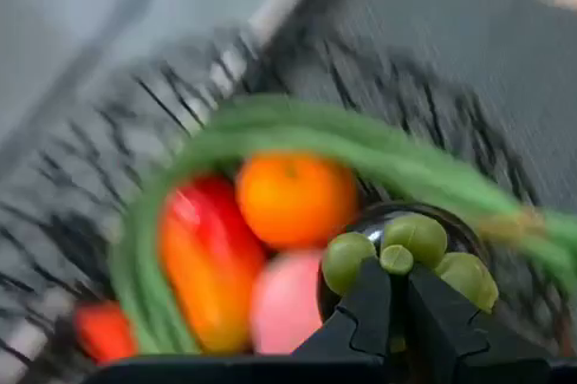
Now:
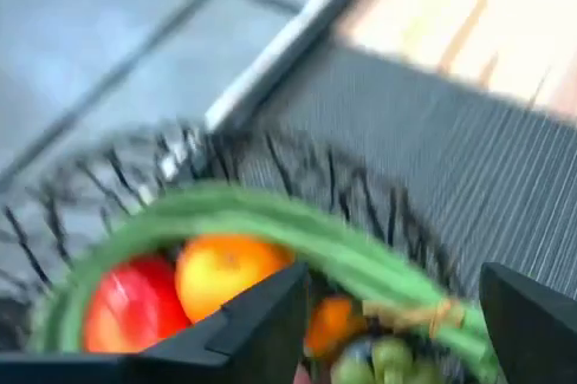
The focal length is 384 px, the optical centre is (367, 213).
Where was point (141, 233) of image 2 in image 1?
[200, 152]
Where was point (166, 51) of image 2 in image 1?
out of view
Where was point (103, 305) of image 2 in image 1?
[172, 221]
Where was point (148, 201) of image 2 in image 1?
[203, 120]
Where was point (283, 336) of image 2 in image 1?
on the gripper
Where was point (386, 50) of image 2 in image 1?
out of view
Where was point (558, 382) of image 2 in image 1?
on the gripper
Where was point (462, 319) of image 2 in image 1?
[544, 227]
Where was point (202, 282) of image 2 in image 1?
[266, 199]
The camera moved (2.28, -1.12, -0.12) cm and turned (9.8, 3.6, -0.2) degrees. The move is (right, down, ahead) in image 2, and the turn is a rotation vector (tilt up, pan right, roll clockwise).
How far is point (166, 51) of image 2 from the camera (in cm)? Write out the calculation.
In image 1: out of view, so can't triangulate
Depth ≈ 164.0 cm
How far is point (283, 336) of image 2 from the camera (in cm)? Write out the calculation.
In image 1: it moves with the camera, so can't triangulate
Depth ≈ 8.0 cm
